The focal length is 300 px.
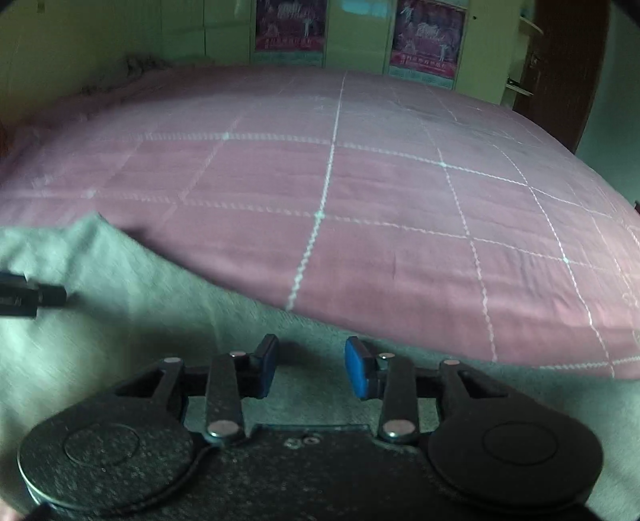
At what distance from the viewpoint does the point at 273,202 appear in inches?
11.00

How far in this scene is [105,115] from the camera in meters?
0.529

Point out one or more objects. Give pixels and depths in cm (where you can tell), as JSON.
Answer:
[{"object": "dark door", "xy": [560, 60]}, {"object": "pants", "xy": [119, 321], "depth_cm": 15.9}]

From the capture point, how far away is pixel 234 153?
352 mm

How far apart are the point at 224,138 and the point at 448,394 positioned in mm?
413

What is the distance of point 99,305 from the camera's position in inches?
6.50

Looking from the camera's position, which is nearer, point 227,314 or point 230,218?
point 227,314

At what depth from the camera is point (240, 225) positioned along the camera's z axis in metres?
0.253

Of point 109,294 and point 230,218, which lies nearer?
point 109,294

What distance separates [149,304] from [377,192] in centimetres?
23.9

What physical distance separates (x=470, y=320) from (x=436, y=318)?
1.14 inches

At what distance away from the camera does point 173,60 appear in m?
1.401

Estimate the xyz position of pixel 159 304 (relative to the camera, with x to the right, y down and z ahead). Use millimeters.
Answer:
(-103, 27, 170)

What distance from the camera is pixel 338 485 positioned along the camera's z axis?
41 millimetres

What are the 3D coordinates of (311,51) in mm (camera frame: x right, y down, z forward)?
(-45, -1184, 1385)

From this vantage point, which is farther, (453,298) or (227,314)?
(453,298)

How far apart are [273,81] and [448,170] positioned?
0.610 metres

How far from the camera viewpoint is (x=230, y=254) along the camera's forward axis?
0.740 ft
